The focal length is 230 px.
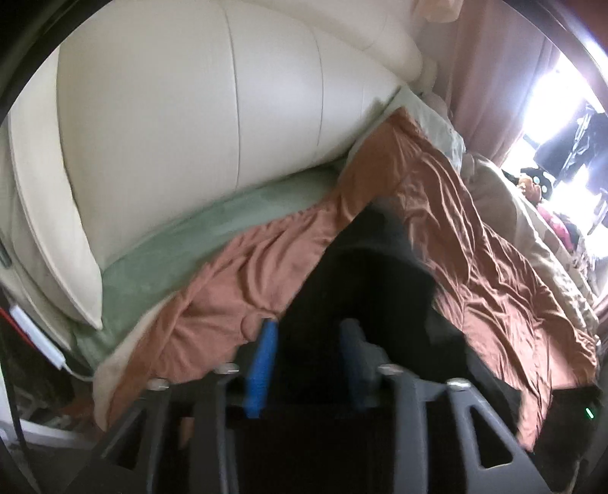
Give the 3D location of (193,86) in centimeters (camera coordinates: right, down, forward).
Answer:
(-13.4, -21.2, 20.0)

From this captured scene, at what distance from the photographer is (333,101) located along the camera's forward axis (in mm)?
431

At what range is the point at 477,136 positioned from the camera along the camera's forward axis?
0.950 metres

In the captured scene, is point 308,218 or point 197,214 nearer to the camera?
point 197,214

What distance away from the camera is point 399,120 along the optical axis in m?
0.606

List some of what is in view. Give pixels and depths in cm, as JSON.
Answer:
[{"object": "cream headboard", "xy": [171, 133], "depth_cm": 21.7}]

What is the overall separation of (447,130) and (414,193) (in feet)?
1.670

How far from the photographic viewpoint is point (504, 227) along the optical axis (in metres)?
0.715

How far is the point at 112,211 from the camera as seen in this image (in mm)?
204

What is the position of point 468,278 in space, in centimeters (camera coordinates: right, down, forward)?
(41.7, 4.2, 49.5)

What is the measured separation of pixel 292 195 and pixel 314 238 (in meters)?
0.134

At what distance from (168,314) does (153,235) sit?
14.9 centimetres

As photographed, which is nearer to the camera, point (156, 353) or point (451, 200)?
point (156, 353)

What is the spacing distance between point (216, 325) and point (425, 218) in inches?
19.72

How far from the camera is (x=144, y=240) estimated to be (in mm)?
300

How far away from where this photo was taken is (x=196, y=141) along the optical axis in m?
0.255

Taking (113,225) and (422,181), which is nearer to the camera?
(113,225)

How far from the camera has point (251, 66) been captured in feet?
0.802
